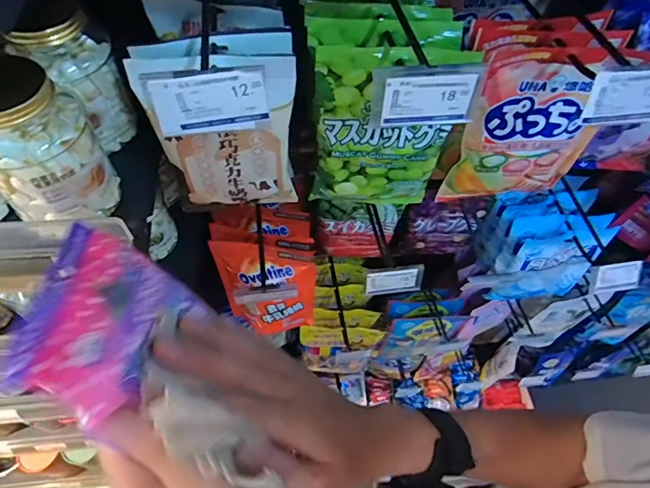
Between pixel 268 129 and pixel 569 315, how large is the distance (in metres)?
0.879

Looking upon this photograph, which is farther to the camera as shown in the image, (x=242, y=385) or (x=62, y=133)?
(x=62, y=133)

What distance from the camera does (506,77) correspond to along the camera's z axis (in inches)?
16.29

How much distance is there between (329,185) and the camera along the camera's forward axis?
49.1cm

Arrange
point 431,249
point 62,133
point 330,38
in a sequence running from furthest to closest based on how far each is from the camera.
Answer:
point 431,249, point 330,38, point 62,133

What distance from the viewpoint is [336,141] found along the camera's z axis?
0.438m

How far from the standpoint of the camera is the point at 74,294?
24.9cm

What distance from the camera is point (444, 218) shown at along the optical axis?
753mm

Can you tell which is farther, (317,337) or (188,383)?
(317,337)

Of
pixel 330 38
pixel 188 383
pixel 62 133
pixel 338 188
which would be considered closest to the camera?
pixel 188 383

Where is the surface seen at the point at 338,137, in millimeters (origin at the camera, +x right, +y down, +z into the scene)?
(14, -105, 436)

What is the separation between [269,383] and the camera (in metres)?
0.290

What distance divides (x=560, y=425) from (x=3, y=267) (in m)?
0.514

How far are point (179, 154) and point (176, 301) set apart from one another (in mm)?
180

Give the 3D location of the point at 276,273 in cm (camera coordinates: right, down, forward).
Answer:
(-7.4, 4.5, 66.7)

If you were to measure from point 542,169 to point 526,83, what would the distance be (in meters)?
0.125

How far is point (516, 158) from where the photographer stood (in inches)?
19.13

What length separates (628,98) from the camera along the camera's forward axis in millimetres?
336

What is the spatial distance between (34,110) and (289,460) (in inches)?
11.59

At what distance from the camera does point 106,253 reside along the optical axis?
0.295 meters

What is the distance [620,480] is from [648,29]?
1.399 ft

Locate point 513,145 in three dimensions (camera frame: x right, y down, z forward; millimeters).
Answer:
(202, -106, 471)

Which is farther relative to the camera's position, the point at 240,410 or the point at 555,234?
the point at 555,234
